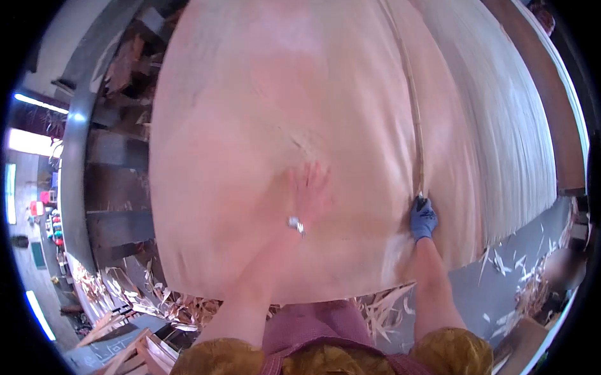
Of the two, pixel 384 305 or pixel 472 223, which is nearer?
pixel 472 223

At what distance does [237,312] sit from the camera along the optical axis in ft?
1.717

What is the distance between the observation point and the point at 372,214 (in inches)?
21.14

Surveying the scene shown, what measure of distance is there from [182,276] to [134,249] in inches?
50.79

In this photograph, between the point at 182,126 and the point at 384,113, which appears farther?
the point at 182,126

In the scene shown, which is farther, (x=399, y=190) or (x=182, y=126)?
(x=182, y=126)

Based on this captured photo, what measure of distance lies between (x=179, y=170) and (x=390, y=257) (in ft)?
2.603

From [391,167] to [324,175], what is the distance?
0.700ft

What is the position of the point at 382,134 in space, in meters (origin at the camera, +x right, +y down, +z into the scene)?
(0.246, -0.159, 0.537)

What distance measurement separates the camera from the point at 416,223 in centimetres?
52.6

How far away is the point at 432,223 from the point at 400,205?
5.08 inches

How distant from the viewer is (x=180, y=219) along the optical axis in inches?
23.75

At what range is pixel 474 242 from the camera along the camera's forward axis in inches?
19.79

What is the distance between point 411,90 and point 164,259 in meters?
1.162

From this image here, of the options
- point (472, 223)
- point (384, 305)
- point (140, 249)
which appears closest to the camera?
point (472, 223)

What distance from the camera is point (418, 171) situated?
55.6 centimetres

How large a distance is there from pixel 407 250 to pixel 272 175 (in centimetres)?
51.0

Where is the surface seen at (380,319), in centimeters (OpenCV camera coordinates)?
(55.3, 93.0, 105.6)

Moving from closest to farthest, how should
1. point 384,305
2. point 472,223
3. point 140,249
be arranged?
point 472,223
point 384,305
point 140,249

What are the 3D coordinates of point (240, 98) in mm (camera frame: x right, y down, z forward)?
(-204, -295, 587)

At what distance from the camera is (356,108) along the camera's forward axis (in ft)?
1.736

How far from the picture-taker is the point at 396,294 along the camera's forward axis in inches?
40.92

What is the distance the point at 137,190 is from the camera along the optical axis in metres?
1.314
